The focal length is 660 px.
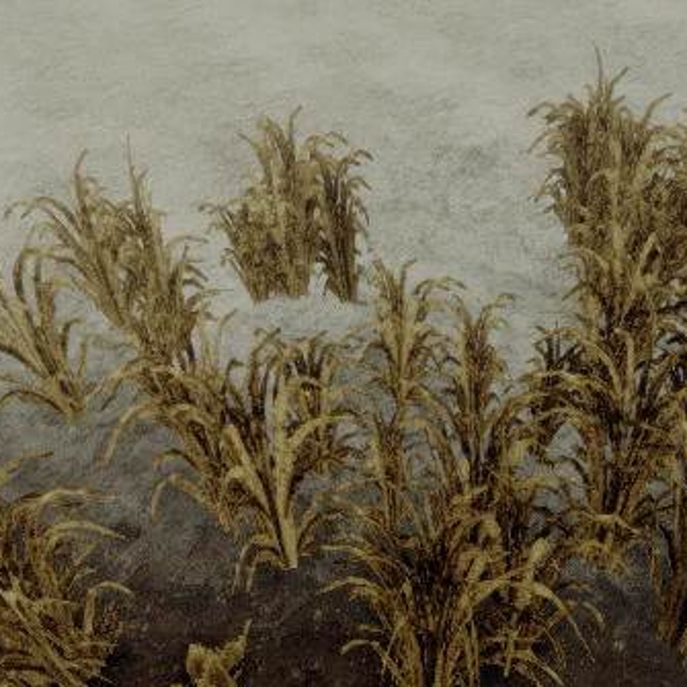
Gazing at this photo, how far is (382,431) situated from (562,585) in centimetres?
127

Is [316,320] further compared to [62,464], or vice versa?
[316,320]

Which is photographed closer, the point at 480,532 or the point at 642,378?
the point at 642,378

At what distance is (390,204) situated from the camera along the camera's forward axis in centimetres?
754

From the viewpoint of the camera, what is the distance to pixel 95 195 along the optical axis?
18.1 ft

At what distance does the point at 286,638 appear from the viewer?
13.9 ft

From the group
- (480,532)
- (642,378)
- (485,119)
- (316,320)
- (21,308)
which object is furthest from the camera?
(485,119)

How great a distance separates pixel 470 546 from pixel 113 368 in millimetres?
3983

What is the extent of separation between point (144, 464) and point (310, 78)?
7.24 meters

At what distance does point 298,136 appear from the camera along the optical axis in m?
8.91

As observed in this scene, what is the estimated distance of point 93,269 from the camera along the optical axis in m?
5.64

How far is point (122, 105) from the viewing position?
10139 millimetres

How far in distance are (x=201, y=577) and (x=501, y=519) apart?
2.20 m

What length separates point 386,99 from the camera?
31.1ft

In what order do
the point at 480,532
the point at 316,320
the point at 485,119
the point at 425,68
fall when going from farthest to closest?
the point at 425,68, the point at 485,119, the point at 316,320, the point at 480,532

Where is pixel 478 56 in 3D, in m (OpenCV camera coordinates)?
(2.26, -4.78, 10.26)

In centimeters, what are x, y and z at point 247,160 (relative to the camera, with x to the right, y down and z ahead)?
(-126, -245, 856)

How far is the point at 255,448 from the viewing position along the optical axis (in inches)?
147

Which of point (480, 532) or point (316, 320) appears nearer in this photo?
point (480, 532)

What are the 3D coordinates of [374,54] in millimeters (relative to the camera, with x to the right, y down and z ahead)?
(538, -4985, 10712)

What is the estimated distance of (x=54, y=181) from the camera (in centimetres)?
863

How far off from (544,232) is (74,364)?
4.85m

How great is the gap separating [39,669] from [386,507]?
2125 mm
